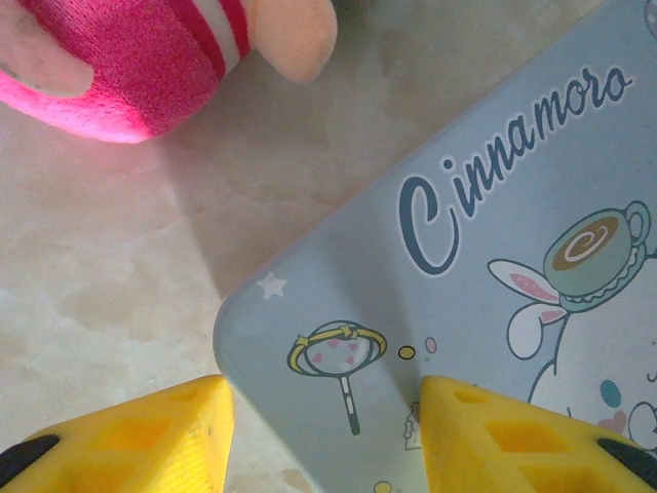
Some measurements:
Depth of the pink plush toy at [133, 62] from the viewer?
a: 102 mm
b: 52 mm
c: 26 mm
a

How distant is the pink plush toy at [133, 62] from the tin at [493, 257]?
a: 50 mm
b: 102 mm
b

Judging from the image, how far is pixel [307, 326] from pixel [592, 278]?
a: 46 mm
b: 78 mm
b

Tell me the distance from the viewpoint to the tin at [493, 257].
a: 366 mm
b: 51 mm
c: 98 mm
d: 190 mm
c

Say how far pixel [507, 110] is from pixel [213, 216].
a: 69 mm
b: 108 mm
b

